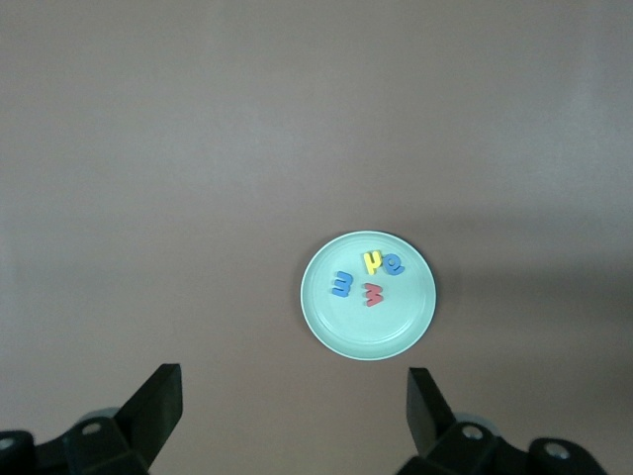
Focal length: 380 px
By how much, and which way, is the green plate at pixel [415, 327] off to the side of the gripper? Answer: right by 0.154 meters
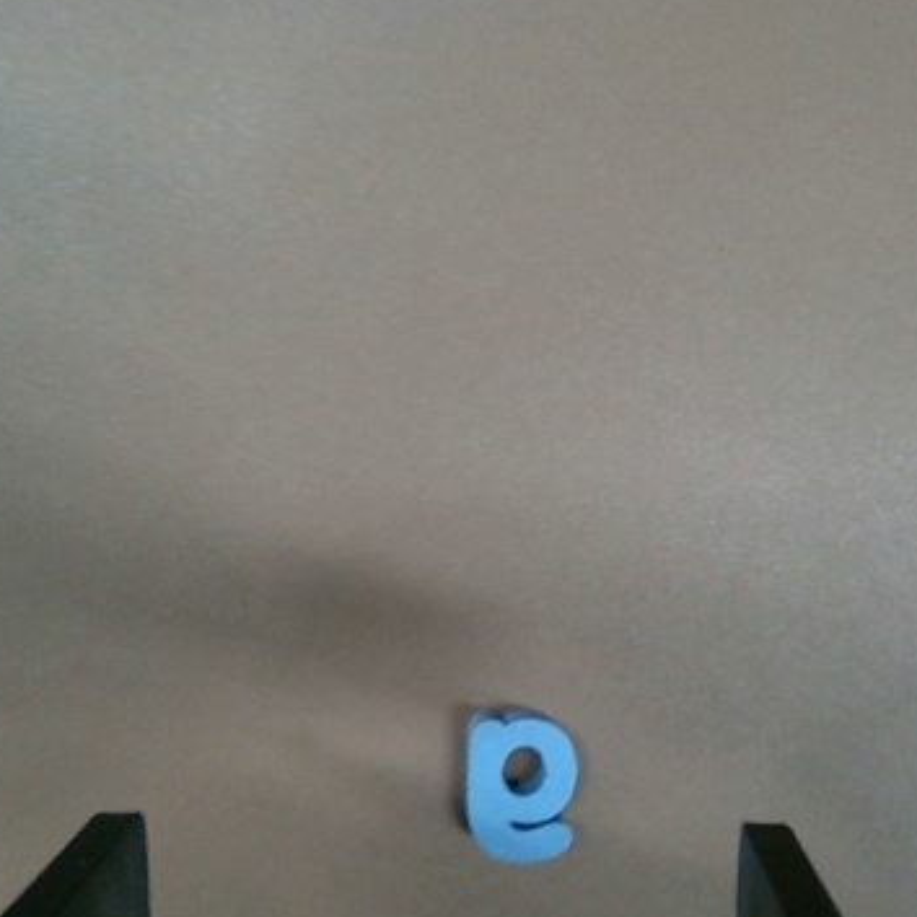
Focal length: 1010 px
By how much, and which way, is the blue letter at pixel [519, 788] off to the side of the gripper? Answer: right by 0.013 meters
